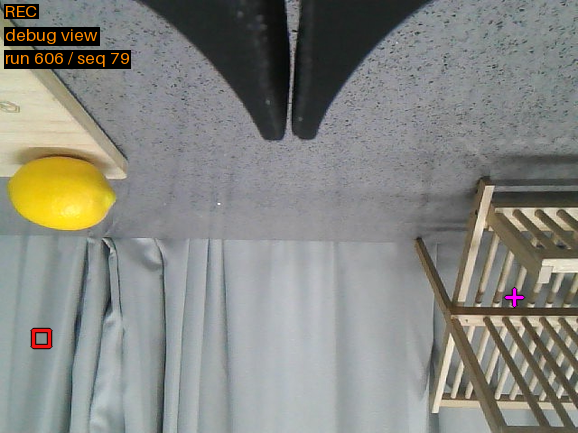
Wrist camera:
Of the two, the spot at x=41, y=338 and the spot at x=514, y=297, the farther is the spot at x=41, y=338.
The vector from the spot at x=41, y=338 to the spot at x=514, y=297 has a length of 731 millimetres.
